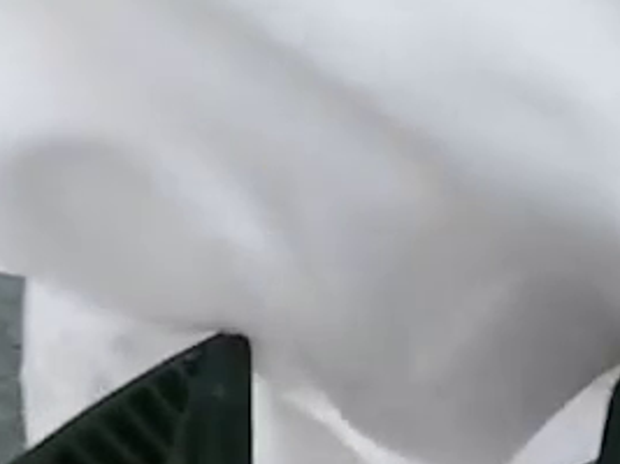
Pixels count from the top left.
<question>From the camera, how far is the point at (235, 198)? No need to be exact.</question>
<answer>approximately 14 cm</answer>
<question>Next, the distance between the point at (435, 298) and the point at (12, 75). No need to be exact.</question>
<answer>approximately 7 cm</answer>
<question>Tell me if the point at (435, 298) is beyond 21 cm from the camera. Yes or no?</question>
<answer>no</answer>
